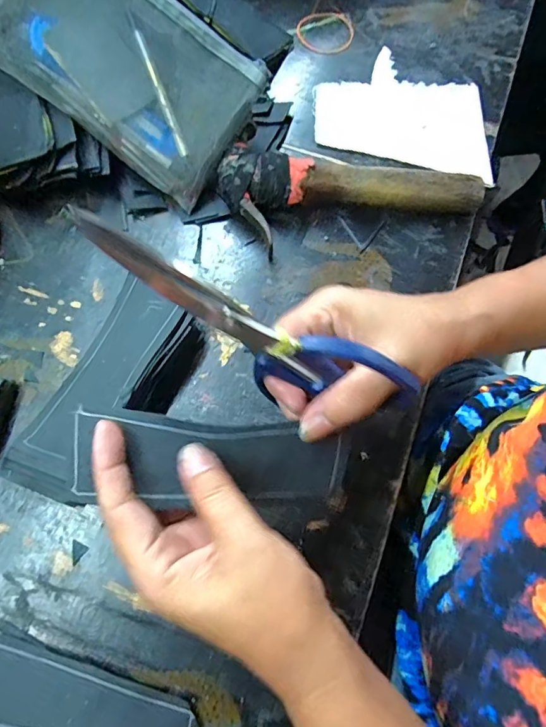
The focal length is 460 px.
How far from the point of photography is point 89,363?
323 millimetres

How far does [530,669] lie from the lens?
0.22m

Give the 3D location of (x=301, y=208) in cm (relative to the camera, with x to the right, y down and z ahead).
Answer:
(2.5, -13.6, 40.5)

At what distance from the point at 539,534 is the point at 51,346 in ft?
1.16

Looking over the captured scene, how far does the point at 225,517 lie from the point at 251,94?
322 mm

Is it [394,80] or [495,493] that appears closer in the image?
[495,493]

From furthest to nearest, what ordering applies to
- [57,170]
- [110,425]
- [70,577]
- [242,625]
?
[57,170], [70,577], [110,425], [242,625]

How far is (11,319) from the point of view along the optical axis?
0.37 meters

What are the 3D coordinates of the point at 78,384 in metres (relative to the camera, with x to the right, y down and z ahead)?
(-0.132, 0.014, 0.315)

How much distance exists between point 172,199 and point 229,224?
0.180 ft

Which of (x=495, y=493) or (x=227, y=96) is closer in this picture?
(x=495, y=493)

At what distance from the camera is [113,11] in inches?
14.30

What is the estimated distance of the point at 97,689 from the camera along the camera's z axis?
284mm

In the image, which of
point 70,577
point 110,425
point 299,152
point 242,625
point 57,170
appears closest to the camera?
point 242,625

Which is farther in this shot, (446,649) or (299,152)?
(299,152)

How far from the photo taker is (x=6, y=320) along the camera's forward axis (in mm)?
373

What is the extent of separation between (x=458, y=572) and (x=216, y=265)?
0.29 m

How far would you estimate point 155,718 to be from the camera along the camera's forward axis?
0.923 ft

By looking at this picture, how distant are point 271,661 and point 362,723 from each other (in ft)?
0.16

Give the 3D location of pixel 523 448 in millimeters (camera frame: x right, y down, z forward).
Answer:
(138, 47, 255)

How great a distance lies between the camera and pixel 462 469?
32.6 cm

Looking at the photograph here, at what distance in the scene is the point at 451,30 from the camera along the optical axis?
48.2 centimetres

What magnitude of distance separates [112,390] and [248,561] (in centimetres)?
16.1
